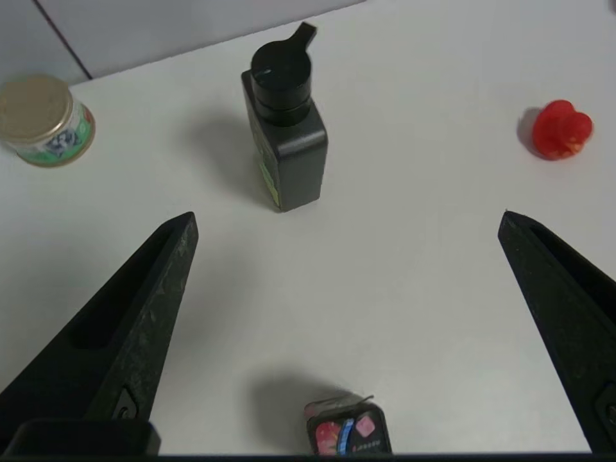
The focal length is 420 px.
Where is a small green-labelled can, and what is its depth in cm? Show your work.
Position in the image: (40, 119)
Endpoints: (8, 81), (72, 161)
Span in pixels = sqrt((72 - 8)^2 + (161 - 81)^2) = 102 px
True span: about 7.9 cm
Distance = focal length * true span / span in pixels = 420 * 7.9 / 102 = 32.5 cm
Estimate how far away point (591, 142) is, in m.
0.38
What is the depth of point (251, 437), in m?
0.29
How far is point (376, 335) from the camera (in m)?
0.32
